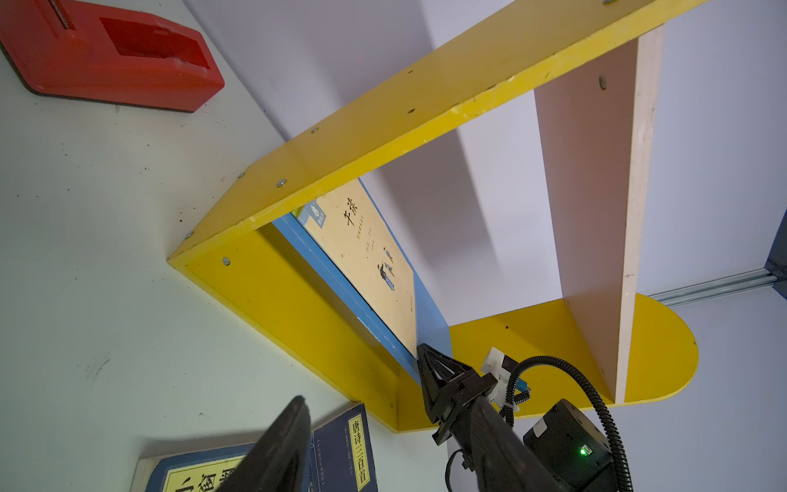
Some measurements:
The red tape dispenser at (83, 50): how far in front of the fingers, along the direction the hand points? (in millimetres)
193 millimetres
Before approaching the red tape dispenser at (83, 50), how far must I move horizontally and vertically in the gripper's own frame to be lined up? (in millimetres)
left by 236 millimetres, up by 122 millimetres
